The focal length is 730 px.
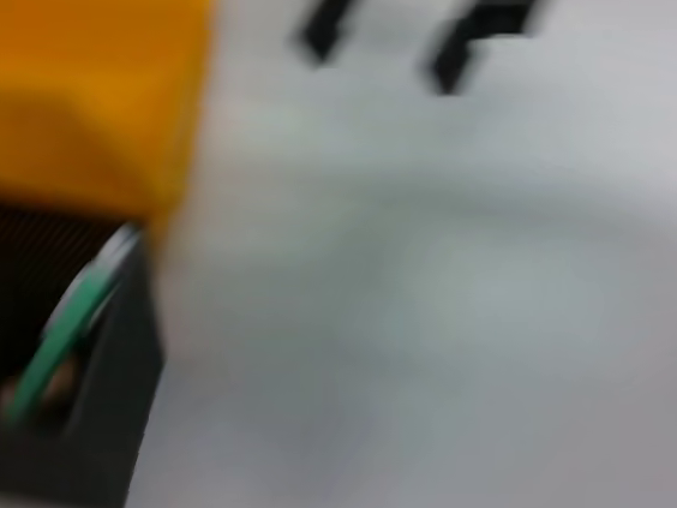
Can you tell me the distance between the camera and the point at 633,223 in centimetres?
41.5

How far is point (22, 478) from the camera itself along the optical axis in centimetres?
27.0

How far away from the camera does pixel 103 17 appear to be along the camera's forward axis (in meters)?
0.39

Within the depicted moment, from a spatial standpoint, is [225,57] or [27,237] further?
[225,57]

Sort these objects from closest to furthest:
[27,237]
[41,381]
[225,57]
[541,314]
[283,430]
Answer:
[41,381] → [27,237] → [283,430] → [541,314] → [225,57]

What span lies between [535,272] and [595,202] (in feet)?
0.21

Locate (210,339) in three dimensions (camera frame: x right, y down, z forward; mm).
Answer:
(-61, 41, 347)

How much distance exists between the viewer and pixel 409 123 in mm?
435

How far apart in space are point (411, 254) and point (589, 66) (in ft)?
0.65

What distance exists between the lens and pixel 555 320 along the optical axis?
1.228ft

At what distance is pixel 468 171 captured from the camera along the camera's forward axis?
0.42 metres

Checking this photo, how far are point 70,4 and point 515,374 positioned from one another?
0.976 feet

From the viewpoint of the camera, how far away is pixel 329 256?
37.9 centimetres

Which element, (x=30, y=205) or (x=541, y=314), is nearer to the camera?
(x=30, y=205)

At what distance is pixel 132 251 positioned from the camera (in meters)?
0.24

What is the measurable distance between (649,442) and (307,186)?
0.21m

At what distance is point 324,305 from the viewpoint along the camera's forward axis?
363mm

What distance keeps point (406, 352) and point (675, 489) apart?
131 millimetres

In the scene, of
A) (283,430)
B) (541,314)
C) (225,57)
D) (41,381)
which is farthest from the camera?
(225,57)

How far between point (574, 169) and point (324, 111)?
14.9 centimetres

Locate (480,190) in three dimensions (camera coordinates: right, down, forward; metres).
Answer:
(0.080, -0.036, 0.414)

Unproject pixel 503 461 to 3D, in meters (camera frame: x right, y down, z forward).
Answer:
(0.073, 0.092, 0.331)
